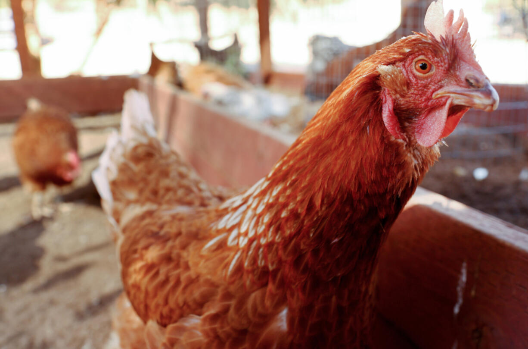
1. For a two-finger grasp, how wide is the blurred chicken in background at (45, 152) (m)? A rough figure will do.
About 0.2 m.
